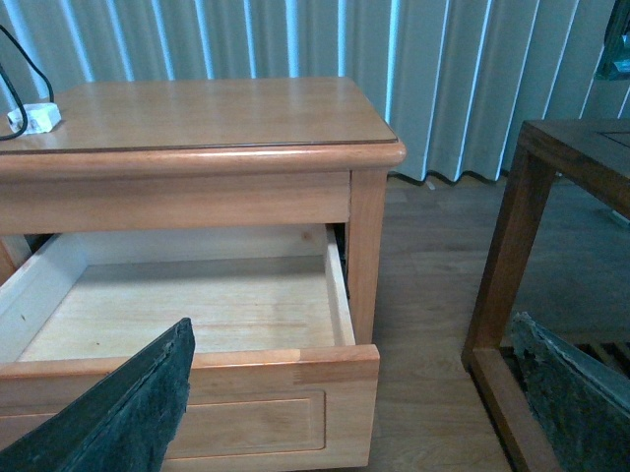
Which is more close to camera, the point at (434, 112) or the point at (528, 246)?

the point at (528, 246)

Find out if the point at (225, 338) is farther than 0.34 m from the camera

yes

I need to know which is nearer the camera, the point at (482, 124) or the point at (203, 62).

the point at (203, 62)

